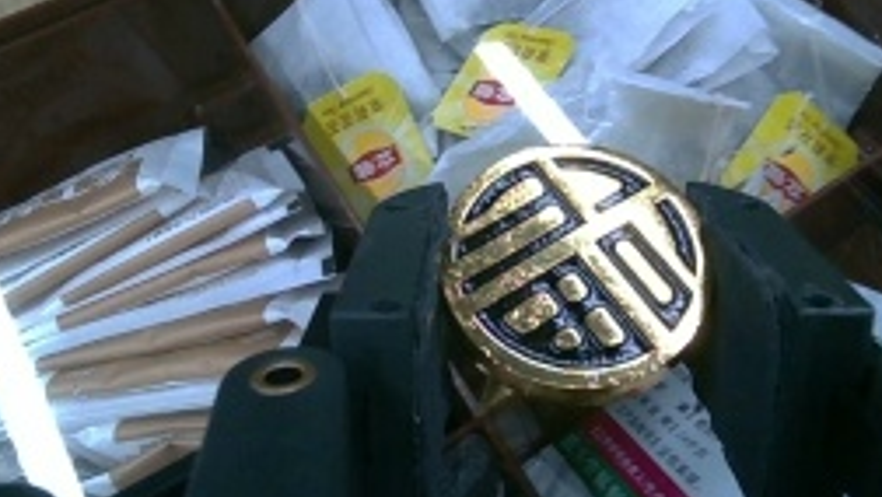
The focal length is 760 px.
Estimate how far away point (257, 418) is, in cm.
6.2
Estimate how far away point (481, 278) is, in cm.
9.3
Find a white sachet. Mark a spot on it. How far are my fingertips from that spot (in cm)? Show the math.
Where the fingertips would meet: pixel (559, 233), depth ≈ 11.2 cm
White sachet: pixel (827, 64), depth ≈ 17.8 cm
Ahead = object depth - fingertip depth = 17.8 - 11.2 = 6.6 cm
Right of the fingertips ≈ 6.8 cm
Down from the fingertips ≈ -3.6 cm
Total distance = √(ahead² + right² + down²) = √(6.6² + 6.8² + (-3.6)²) = 10.1 cm
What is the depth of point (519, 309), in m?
0.09
